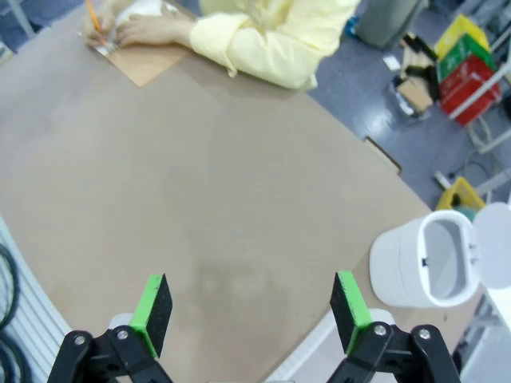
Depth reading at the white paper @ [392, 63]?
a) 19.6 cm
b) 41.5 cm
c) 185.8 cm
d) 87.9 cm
c) 185.8 cm
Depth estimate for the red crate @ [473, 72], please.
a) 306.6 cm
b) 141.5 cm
b) 141.5 cm
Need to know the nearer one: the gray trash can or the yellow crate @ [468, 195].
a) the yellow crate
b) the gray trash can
a) the yellow crate
